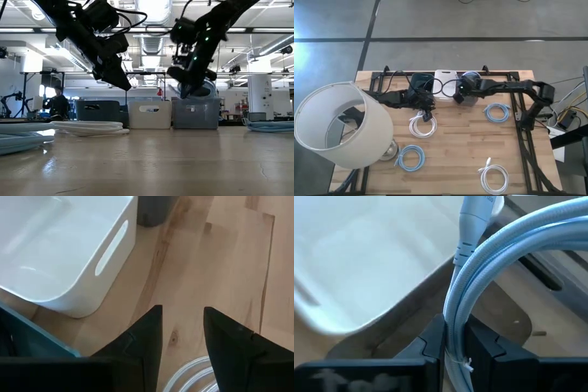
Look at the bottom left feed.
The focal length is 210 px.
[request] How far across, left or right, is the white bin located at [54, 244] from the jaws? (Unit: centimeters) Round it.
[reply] 14 centimeters to the left
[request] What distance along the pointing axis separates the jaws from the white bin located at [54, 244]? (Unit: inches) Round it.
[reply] Roughly 6 inches
